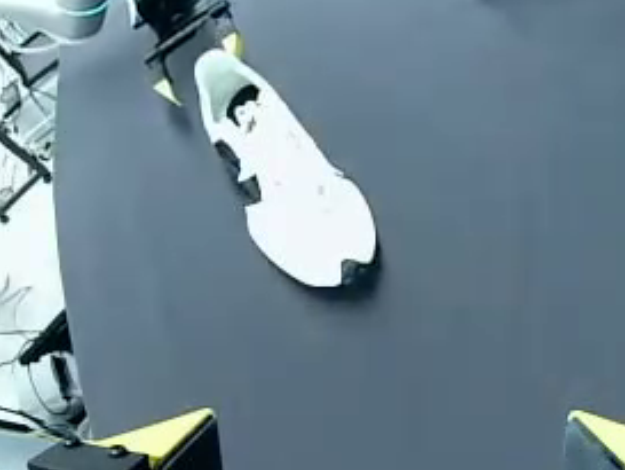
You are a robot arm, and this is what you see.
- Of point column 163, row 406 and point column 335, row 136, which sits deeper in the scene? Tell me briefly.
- It's point column 335, row 136.
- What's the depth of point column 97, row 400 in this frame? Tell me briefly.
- 499 mm.
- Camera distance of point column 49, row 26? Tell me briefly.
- I'd estimate 642 mm.
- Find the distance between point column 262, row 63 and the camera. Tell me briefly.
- The depth is 638 mm.
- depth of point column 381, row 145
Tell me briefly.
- 515 mm or so.
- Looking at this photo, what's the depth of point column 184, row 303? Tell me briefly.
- Estimated at 512 mm.
